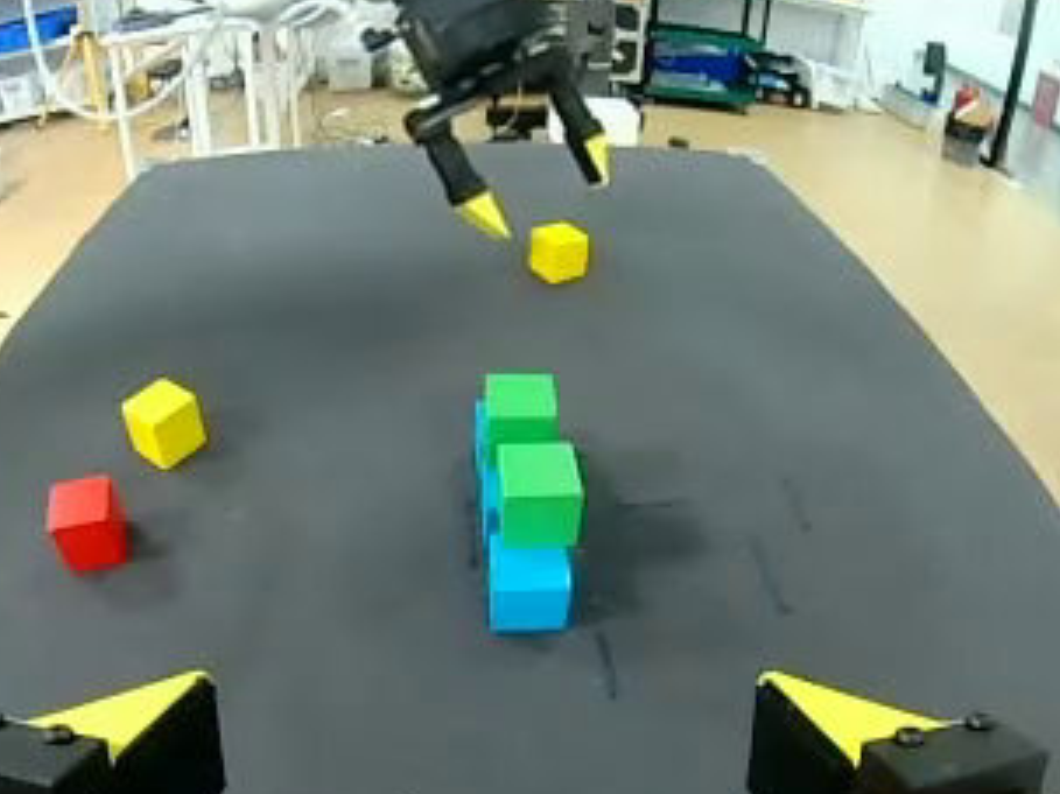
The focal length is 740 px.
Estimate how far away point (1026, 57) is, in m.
3.19
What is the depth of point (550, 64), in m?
0.47
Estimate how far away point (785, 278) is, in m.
0.54
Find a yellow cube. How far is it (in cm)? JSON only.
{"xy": [159, 414], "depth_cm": 34.6}
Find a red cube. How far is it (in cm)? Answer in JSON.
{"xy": [82, 505], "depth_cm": 29.5}
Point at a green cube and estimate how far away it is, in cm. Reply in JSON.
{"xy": [540, 484], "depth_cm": 27.6}
